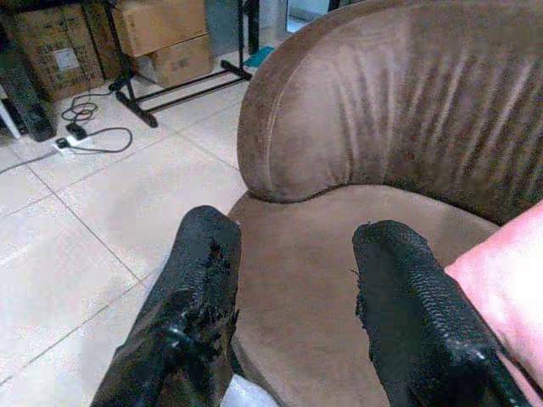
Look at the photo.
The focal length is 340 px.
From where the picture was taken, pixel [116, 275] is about 39.7 in away.
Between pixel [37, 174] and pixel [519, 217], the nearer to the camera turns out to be pixel [519, 217].
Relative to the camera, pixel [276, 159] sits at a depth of 24.7 in.
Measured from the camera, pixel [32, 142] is 57.7 in away.
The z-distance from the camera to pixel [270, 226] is 25.5 in.
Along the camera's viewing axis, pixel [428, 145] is 26.8 in out.
